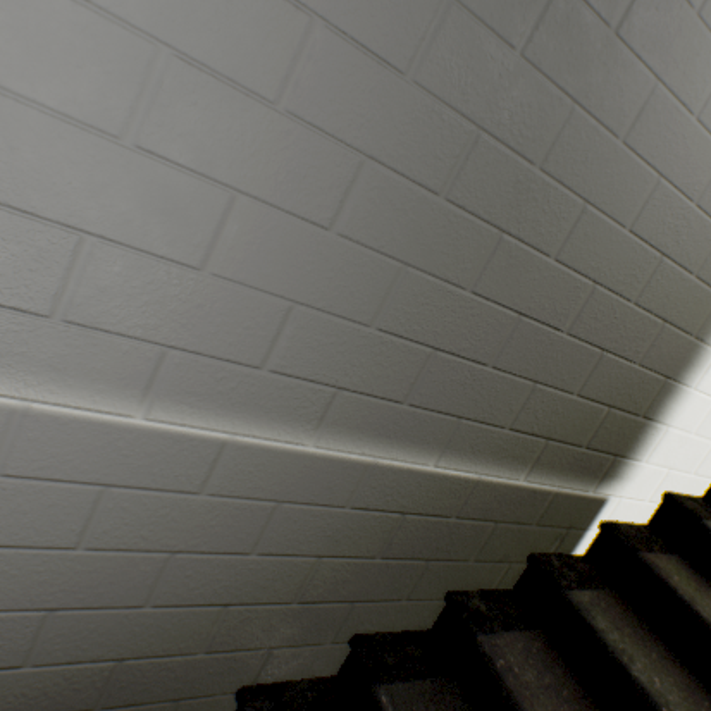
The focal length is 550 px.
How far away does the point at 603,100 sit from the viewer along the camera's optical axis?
121cm

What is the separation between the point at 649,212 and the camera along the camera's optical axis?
145 centimetres

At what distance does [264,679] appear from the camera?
1.74m

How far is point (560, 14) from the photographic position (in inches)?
42.0

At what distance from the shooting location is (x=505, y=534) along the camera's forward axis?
1.91m

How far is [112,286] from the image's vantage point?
1.01 m

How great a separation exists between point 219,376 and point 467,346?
62 centimetres

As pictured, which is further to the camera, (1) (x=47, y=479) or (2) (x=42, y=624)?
(2) (x=42, y=624)

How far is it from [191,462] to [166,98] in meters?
0.75

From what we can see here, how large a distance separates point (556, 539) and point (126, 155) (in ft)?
6.26

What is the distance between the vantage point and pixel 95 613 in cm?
136

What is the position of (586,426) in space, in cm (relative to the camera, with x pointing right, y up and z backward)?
(77, -23, -180)

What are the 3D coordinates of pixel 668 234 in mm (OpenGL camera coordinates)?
(920, 355, -1522)

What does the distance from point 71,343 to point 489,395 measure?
3.39 feet

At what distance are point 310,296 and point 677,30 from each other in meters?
1.08

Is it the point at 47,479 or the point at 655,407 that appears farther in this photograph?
the point at 655,407

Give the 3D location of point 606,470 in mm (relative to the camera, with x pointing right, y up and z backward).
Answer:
(922, -415, -1990)

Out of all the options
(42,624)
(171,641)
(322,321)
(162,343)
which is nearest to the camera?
(162,343)

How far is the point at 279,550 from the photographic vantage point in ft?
4.93

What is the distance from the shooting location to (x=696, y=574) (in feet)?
6.82

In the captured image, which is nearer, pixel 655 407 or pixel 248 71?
pixel 248 71

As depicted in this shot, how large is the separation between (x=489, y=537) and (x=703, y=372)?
3.26 feet

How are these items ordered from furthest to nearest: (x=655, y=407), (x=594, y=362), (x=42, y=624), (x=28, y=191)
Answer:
(x=655, y=407) → (x=594, y=362) → (x=42, y=624) → (x=28, y=191)
